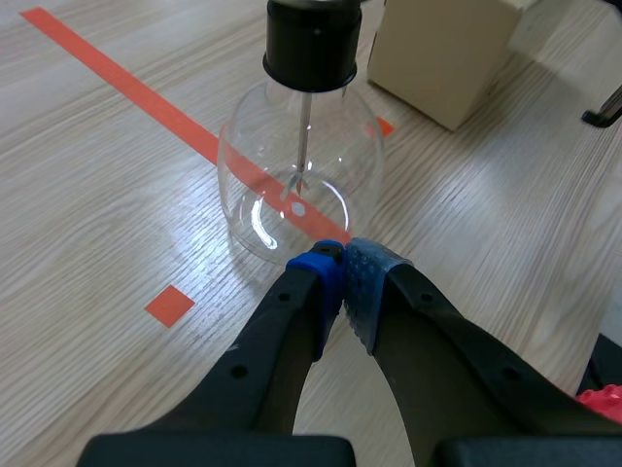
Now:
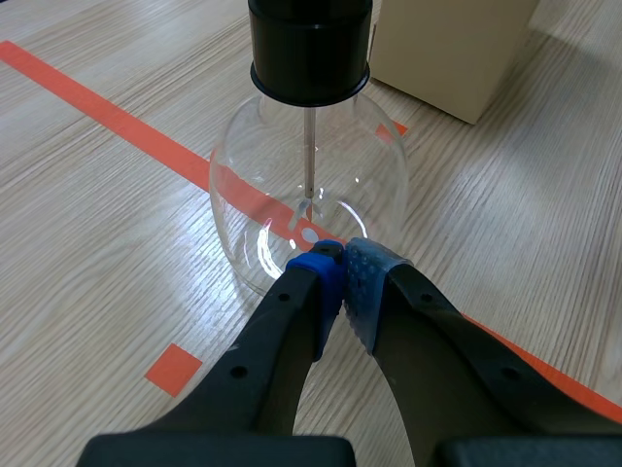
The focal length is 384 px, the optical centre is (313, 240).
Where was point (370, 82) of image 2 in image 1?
[368, 83]
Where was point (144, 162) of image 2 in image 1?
[158, 131]
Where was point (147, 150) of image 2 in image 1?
[161, 120]
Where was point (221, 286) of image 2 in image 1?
[216, 243]
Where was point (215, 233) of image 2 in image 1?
[216, 198]
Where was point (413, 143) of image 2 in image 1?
[398, 141]
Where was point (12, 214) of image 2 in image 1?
[37, 163]
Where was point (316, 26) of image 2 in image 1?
[316, 31]
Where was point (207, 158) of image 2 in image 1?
[215, 133]
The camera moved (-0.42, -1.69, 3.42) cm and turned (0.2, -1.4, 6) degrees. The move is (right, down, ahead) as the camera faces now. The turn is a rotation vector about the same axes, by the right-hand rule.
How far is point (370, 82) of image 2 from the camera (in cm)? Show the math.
Match in image 1: (368, 83)
Lens distortion: small
Corrected for the turn = (368, 83) rotated by (-0.2, 1.4, -6) degrees = (361, 79)
Disparity in x = 361 - 370 = -9 px, too small to triangulate
Depth by eye: about 31.2 cm
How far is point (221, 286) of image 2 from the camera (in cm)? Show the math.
Match in image 1: (216, 243)
Lens distortion: small
Corrected for the turn = (216, 243) rotated by (-0.2, 1.4, -6) degrees = (227, 254)
Disparity in y = 254 - 286 = -32 px
Pixels from centre = 254 - 240 = 14 px
Depth = (focal length * move down - pixels from centre * move ahead) / disparity = (384 * (-1.69) - 14 * 3.42) / (-32) = (-648.96 - 47.88) / (-32) = -696.84 / (-32) = 21.8 cm
